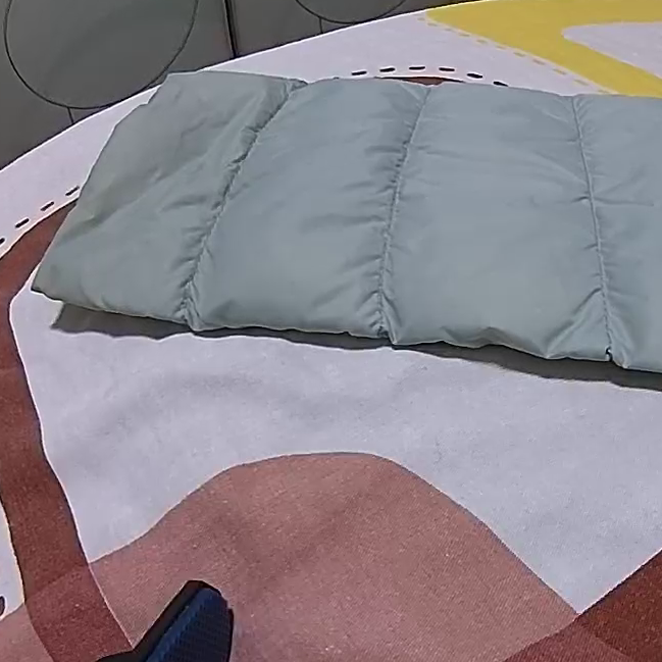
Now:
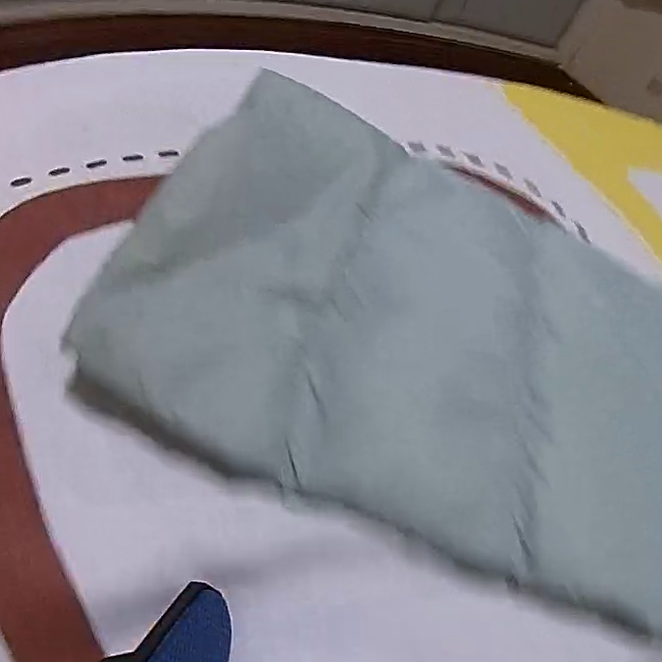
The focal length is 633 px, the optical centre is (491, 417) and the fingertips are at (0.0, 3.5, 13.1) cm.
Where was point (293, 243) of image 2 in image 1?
[195, 168]
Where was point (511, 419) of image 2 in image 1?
[379, 220]
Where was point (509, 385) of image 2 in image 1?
[377, 197]
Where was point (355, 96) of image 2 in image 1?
[271, 65]
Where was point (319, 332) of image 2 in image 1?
[216, 217]
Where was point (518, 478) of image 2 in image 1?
[383, 259]
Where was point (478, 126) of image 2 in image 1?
[395, 46]
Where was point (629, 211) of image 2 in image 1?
[563, 59]
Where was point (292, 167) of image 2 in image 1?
[191, 122]
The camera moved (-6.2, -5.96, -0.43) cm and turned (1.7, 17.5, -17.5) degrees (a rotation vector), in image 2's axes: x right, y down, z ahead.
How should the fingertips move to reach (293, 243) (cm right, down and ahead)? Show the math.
In image 1: (195, 168)
Lens distortion: too large to triangulate
Depth by eye ≈ 14.2 cm
Right of the camera ≈ -4.7 cm
Down from the camera ≈ -4.2 cm
Offset = (right, down, depth) − fingertips = (-4.7, -4.2, 14.2) − (0.0, 3.5, 13.1) = (-4.7, -7.7, 1.1) cm
Is that point where the fingertips would close? no
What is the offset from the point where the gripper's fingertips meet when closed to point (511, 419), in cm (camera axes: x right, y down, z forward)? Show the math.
In image 1: (379, 220)
Lens distortion: small
Corrected for the turn = (379, 220) rotated by (-1.7, -17.5, 17.5) degrees = (238, 166)
Parallax in x = 238 − 511 = -273 px
Pixels from centre = 238 − 491 = -253 px
Depth = (focal length × move right − pixels from centre × move ahead) ÷ parallax = (633 × (-6.2) − (-253) × (-0.43)) ÷ (-273) = (-3924.6 − 108.79) ÷ (-273) = -4033.39 ÷ (-273) = 14.8 cm
Right of the camera = (x − centre x) × depth ÷ focal length = (511 − 491) × 14.8 ÷ 633 = 0.5 cm
Down from the camera = (y − centre y) × depth ÷ focal length = (419 − 417) × 14.8 ÷ 633 = 0.0 cm
Offset = (right, down, depth) − fingertips = (0.5, 0.0, 14.8) − (0.0, 3.5, 13.1) = (0.5, -3.5, 1.7) cm
Is that point where the fingertips would close? no
